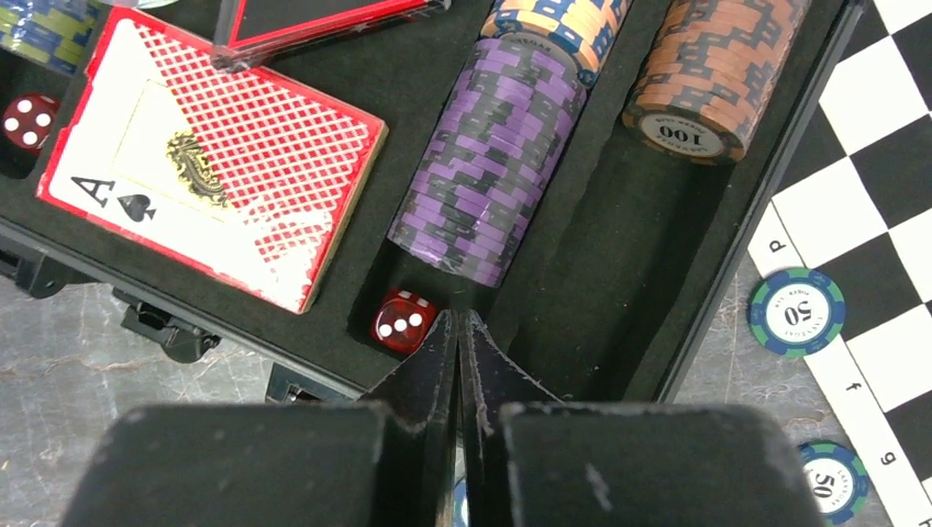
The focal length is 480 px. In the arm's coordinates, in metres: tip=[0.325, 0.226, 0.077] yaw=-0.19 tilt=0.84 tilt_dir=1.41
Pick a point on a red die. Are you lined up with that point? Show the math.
Red die: pixel (406, 315)
Going straight down, the gripper lands at: (466, 295)
Offset right in the image: about -0.018 m
Offset up in the image: about 0.000 m
Image right, in the arm's axes = (cos(yaw), sin(yaw)) = (cos(-0.19), sin(-0.19)) = (0.982, -0.189)
Image up, in the arm's axes = (-sin(yaw), cos(yaw)) = (0.189, 0.982)
Move = offset right * image right + offset up * image up = -0.018 * (0.982, -0.189) + 0.000 * (0.189, 0.982) = (-0.018, 0.003) m
Goal = tip + move = (0.325, 0.226) + (-0.018, 0.003) = (0.307, 0.229) m
Length of the move = sqrt((-0.018)^2 + 0.003^2) = 0.018 m
Lined up (within 0.02 m)? 0.018 < 0.02, so yes
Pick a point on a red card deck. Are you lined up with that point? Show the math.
Red card deck: pixel (211, 161)
Going straight down, the gripper lands at: (466, 295)
Offset right in the image: about -0.076 m
Offset up in the image: about 0.049 m
Image right, in the arm's axes = (cos(yaw), sin(yaw)) = (cos(-0.19), sin(-0.19)) = (0.982, -0.189)
Image up, in the arm's axes = (-sin(yaw), cos(yaw)) = (0.189, 0.982)
Move = offset right * image right + offset up * image up = -0.076 * (0.982, -0.189) + 0.049 * (0.189, 0.982) = (-0.065, 0.062) m
Goal = tip + move = (0.325, 0.226) + (-0.065, 0.062) = (0.260, 0.288) m
Length of the move = sqrt((-0.065)^2 + 0.062^2) = 0.090 m
Lined up (within 0.02 m)? 0.090 >= 0.02, so no
